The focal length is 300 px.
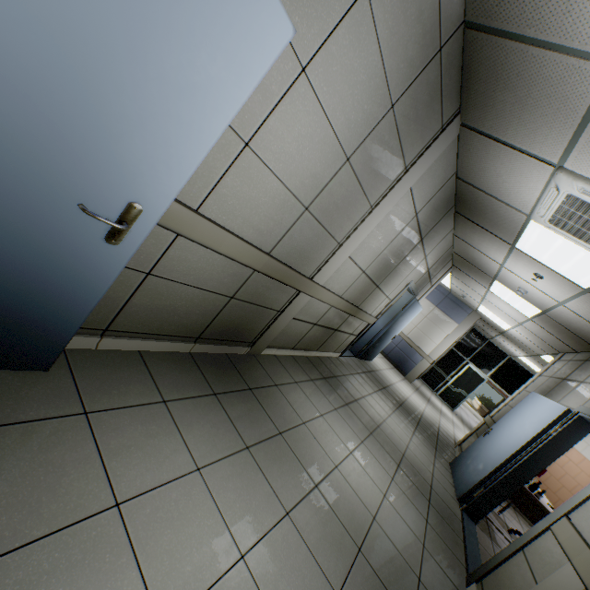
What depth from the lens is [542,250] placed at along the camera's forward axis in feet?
12.4

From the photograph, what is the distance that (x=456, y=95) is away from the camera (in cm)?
264

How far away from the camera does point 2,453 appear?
1.20 metres

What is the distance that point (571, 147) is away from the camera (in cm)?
229

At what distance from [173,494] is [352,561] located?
55.2 inches

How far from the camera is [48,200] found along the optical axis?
3.60 ft

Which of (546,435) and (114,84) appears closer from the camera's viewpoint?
(114,84)

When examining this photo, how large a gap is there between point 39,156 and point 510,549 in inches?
173

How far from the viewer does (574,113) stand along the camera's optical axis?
2037 mm

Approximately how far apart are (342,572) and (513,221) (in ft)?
13.4

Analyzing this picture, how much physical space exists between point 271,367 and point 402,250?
2.61 m

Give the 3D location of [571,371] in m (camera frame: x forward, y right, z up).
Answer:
(5.43, 5.08, -1.40)

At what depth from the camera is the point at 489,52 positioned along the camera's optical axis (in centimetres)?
212

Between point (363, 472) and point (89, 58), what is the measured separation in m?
3.70

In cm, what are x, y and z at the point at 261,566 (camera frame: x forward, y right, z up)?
(158, -18, -145)

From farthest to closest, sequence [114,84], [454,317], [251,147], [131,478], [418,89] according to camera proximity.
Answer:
[454,317] → [418,89] → [251,147] → [131,478] → [114,84]

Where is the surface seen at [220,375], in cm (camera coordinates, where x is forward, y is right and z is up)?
(271, -68, -74)

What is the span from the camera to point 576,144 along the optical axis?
7.27 ft

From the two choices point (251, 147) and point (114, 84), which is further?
point (251, 147)

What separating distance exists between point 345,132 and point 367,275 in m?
2.41

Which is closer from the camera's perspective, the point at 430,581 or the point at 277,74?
the point at 277,74

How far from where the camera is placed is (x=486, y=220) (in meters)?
4.21

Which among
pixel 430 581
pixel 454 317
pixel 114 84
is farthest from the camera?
pixel 454 317
